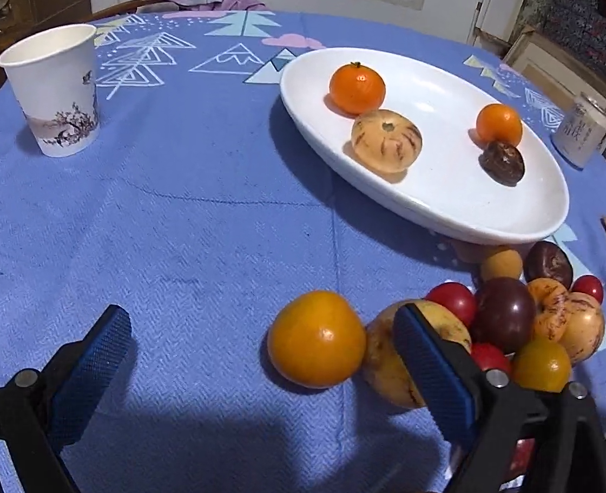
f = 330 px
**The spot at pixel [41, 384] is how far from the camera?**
5.8 cm

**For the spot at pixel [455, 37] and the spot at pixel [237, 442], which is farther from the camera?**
the spot at pixel [455, 37]

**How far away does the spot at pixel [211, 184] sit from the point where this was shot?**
19.3 cm

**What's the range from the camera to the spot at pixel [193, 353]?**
13.2 cm

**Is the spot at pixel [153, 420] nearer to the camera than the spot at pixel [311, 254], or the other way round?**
the spot at pixel [153, 420]

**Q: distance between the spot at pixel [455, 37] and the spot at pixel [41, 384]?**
170.1 cm

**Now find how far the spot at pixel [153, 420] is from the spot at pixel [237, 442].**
3.4 cm

